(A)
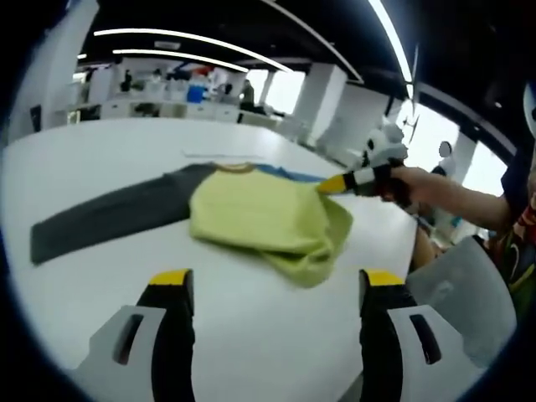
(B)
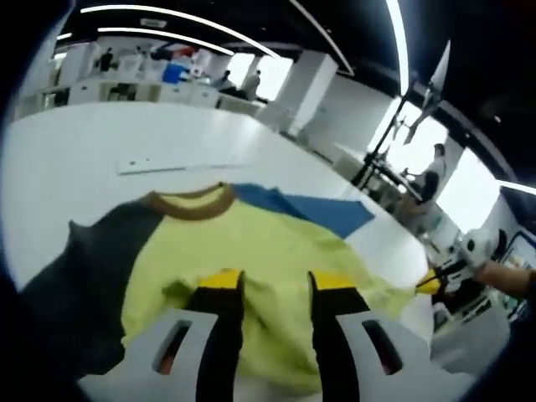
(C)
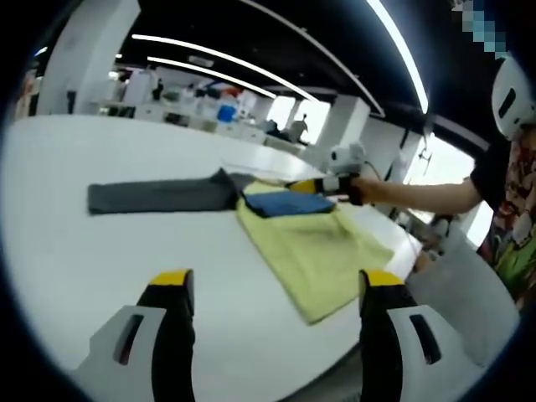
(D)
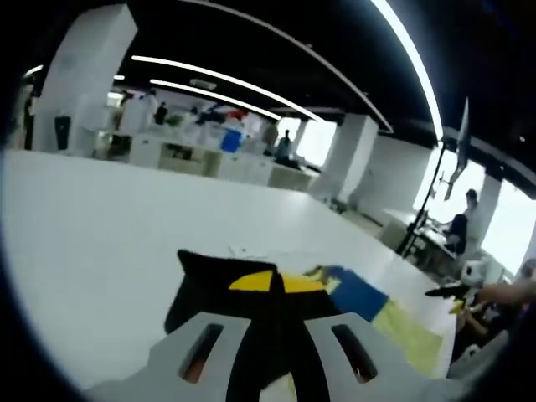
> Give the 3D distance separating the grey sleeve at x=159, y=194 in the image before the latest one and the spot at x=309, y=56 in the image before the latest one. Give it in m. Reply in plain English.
Best guess: 4.140 m.
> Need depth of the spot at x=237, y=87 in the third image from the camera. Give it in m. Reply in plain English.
About 5.440 m from the camera.
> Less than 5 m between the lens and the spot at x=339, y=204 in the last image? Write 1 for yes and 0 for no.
1
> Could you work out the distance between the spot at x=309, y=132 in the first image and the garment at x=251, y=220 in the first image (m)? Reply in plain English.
Looks like 4.188 m.
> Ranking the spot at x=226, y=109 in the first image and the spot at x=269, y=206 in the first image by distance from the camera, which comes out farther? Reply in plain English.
Looks like the spot at x=226, y=109 in the first image.
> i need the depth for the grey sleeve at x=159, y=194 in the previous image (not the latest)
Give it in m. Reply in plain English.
About 0.265 m.
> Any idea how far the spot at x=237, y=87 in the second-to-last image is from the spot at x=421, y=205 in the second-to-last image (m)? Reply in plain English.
roughly 6.685 m
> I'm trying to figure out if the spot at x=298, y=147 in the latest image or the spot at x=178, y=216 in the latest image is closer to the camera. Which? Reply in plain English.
The spot at x=178, y=216 in the latest image is closer.
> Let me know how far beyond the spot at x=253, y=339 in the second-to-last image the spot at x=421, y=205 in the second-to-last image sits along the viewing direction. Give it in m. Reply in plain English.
About 0.190 m further away.
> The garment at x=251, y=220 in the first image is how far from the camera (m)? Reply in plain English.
The camera is 0.294 m from the garment at x=251, y=220 in the first image.
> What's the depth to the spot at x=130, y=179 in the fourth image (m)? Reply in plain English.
About 0.516 m from the camera.
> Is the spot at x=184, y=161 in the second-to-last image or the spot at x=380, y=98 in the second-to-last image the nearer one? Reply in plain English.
The spot at x=184, y=161 in the second-to-last image is closer to the camera.
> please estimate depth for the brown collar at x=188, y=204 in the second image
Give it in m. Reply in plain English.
About 0.225 m from the camera.
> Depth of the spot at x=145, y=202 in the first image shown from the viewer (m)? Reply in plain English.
About 0.242 m.
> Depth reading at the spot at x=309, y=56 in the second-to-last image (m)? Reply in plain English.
I'd estimate 2.909 m.
